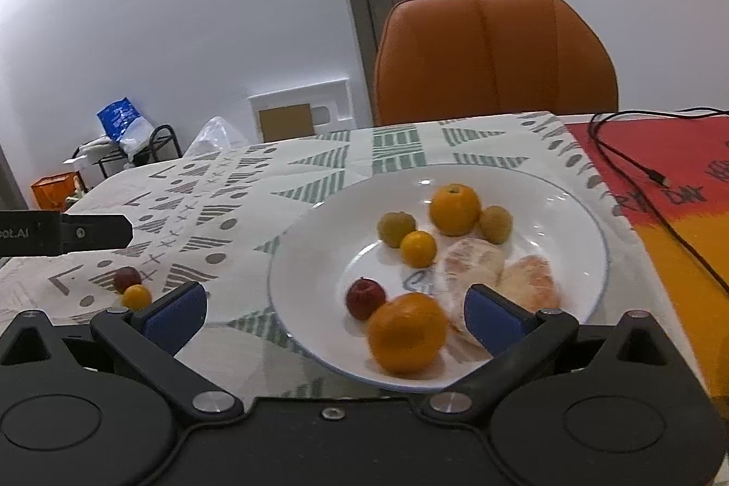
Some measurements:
<question>I'd like to know the width of the small orange fruit seen at (455, 206). Roughly is fine.</question>
<answer>0.04 metres</answer>
<question>Am I right that the larger orange seen at (407, 331) is wider than 0.02 metres? Write 1 for yes and 0 for no.</question>
<answer>1</answer>
<question>Which is the closer of the two, the larger orange seen at (407, 331) or the white plate seen at (332, 245)?</question>
<answer>the larger orange</answer>
<question>Tell me the distance between the larger orange seen at (407, 331) and the small orange fruit seen at (455, 206). Roughly is fine.</question>
<answer>0.12 metres</answer>
